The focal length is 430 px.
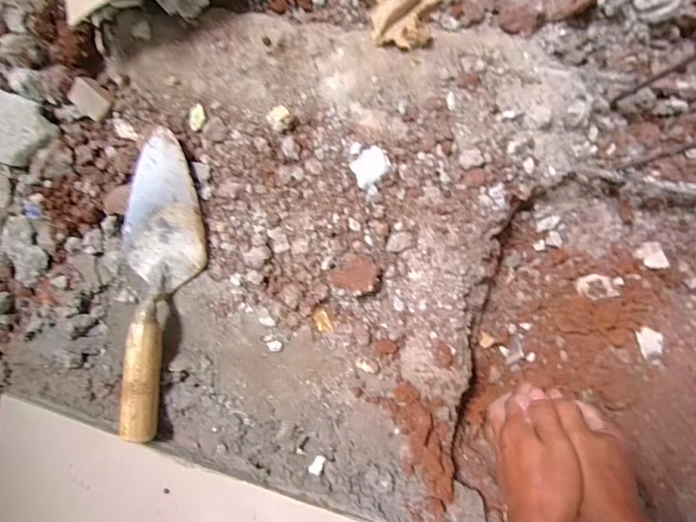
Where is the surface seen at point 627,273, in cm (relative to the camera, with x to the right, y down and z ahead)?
(27.6, 1.3, 45.0)

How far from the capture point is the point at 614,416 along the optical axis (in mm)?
461

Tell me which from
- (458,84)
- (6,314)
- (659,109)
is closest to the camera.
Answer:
(458,84)

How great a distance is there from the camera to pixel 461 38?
40.4cm

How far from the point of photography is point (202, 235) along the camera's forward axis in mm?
443

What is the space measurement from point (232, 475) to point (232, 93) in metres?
0.378

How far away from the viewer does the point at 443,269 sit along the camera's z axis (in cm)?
40.1

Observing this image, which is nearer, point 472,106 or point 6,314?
point 472,106

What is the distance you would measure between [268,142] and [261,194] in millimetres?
52

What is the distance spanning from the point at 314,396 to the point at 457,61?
1.126 feet

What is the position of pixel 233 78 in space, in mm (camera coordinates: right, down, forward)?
(-117, -185, 434)

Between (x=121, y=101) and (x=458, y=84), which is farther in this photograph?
(x=121, y=101)

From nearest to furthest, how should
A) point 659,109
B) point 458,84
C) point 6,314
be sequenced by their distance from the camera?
point 458,84 → point 659,109 → point 6,314

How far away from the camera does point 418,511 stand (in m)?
0.407

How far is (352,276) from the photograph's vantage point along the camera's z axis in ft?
1.316

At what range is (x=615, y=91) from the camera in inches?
17.76

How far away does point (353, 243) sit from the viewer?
0.417m

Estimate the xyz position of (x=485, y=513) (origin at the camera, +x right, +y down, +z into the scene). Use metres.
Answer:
(0.127, 0.236, 0.414)

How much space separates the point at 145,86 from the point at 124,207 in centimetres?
13.2

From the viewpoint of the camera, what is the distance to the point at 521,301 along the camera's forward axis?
1.521ft

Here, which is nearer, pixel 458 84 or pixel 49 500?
pixel 458 84

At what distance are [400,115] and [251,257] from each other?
20.0 centimetres

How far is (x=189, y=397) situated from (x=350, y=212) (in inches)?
9.68
